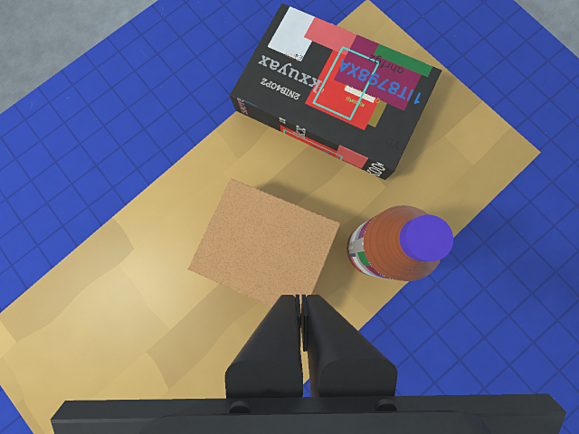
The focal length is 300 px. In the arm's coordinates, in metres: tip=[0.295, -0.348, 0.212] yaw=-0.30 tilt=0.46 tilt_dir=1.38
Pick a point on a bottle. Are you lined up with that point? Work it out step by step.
Bottle: at (400, 244)
Going straight down, the gripper lands at: (299, 284)
Gap right in the image ~ 0.071 m
Gap up in the image ~ 0.032 m
Image right, in the arm's axes = (cos(yaw), sin(yaw)) = (cos(-0.30), sin(-0.30)) = (0.955, -0.296)
Image up, in the arm's axes = (-sin(yaw), cos(yaw)) = (0.296, 0.955)
Move = gap right * image right + gap up * image up = 0.071 * (0.955, -0.296) + 0.032 * (0.296, 0.955) = (0.077, 0.010) m
Goal = tip + move = (0.295, -0.348) + (0.077, 0.010) = (0.372, -0.338) m
Distance to move = sqrt(0.077**2 + 0.010**2) = 0.078 m
Lined up (within 0.02 m)? 0.078 >= 0.02, so no
